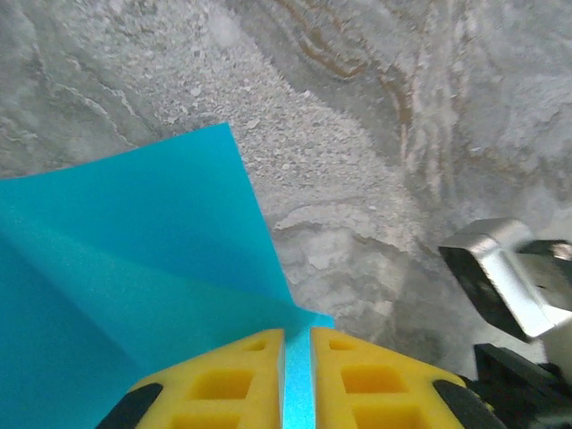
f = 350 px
In this image, the depth of the surface at column 456, row 115 is roughly 20.1 cm.
The surface at column 164, row 176 and the surface at column 344, row 93 are 8.9 cm apart.
The surface at column 168, row 88 has a depth from the camera of 11.5 cm.
Of the surface at column 197, row 55 and the surface at column 344, row 93, the more distant from the viewpoint is the surface at column 344, row 93.
The image puts the surface at column 459, row 307 at a depth of 19.3 cm.
The surface at column 164, row 176 is at a depth of 11.0 cm.
